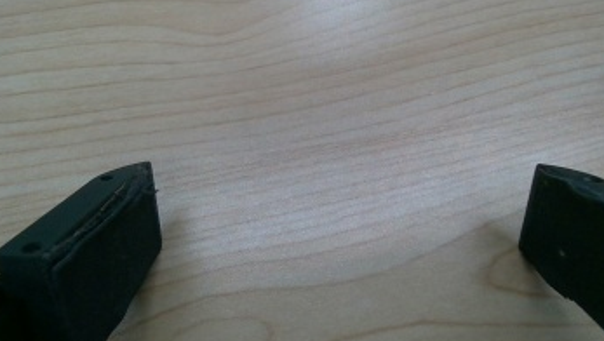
- depth at the surface at (105, 14): 0.132 m
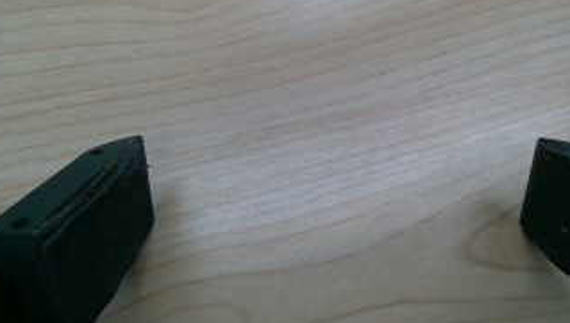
- depth at the surface at (120, 313): 0.092 m
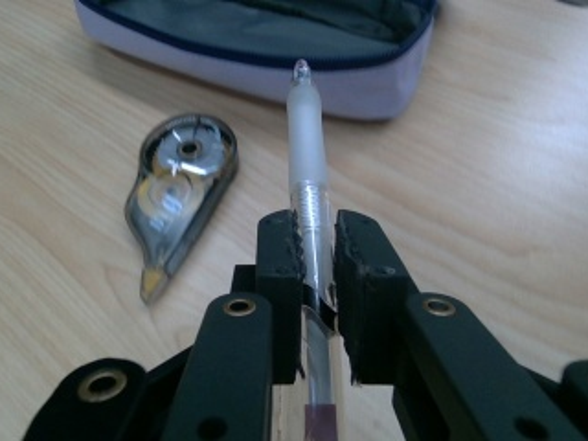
- depth at the surface at (493, 22): 0.296 m
